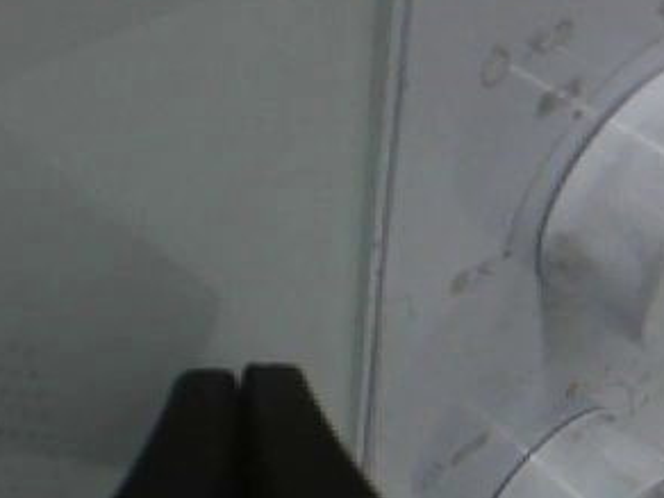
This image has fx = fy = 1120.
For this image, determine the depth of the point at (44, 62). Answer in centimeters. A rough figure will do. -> About 9 centimeters.
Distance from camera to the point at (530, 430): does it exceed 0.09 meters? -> Yes.
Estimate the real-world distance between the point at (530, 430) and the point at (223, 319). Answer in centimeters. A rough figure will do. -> About 9 centimeters.
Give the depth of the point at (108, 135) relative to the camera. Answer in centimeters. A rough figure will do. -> About 10 centimeters.
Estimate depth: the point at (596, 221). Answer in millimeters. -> About 150 millimeters.
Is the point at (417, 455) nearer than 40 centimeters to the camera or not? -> Yes.
